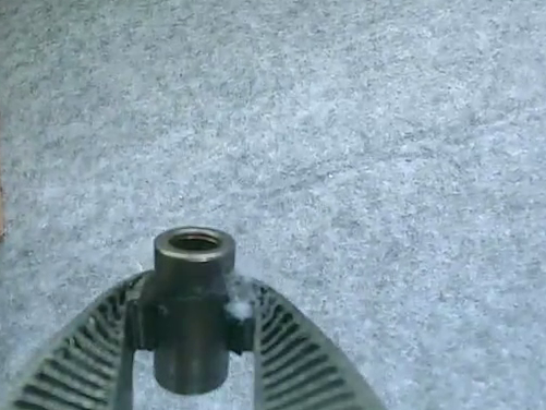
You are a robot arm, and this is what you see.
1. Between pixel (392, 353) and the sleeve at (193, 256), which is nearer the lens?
sleeve at (193, 256)
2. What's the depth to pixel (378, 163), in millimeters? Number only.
213
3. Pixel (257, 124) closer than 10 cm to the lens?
no
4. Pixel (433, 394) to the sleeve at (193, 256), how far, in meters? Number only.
0.110
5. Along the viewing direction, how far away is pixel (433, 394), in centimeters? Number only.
17.2
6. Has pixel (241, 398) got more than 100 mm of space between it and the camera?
yes
